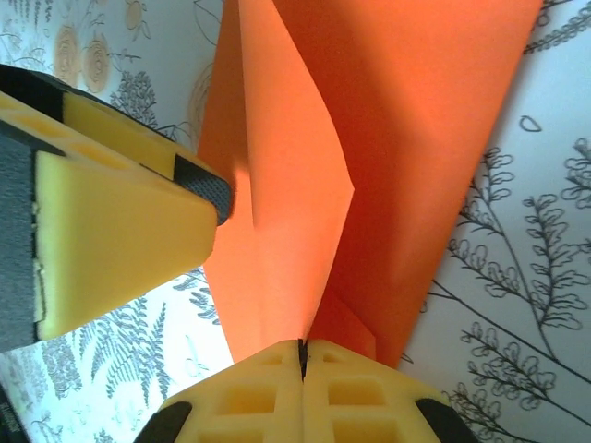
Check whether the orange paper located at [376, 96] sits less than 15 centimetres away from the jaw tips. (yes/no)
Yes.
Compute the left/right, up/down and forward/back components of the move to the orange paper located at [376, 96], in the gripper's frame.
1.8 centimetres right, 6.2 centimetres up and 2.1 centimetres forward.
